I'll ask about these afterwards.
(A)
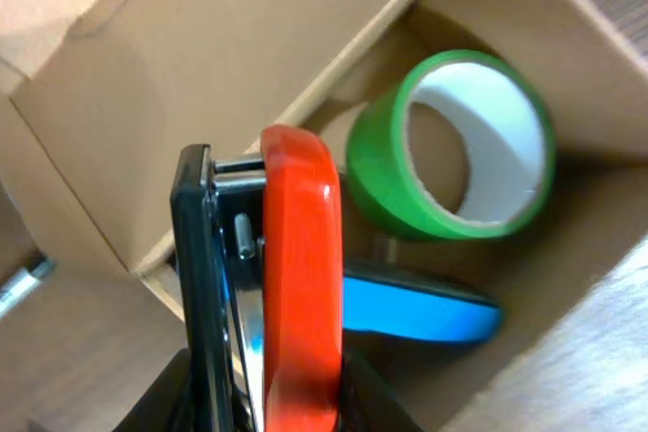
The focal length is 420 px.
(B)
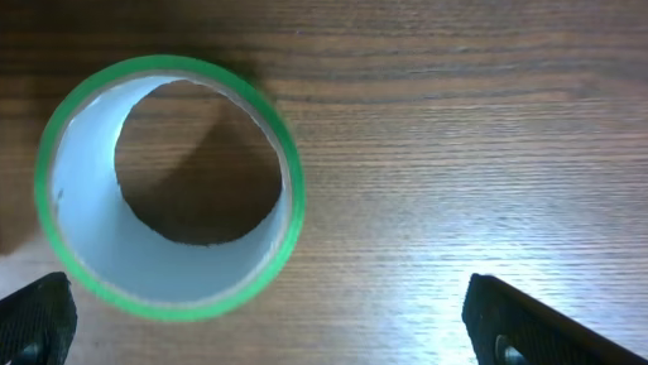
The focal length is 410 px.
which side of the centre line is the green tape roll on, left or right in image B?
left
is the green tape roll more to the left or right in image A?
right
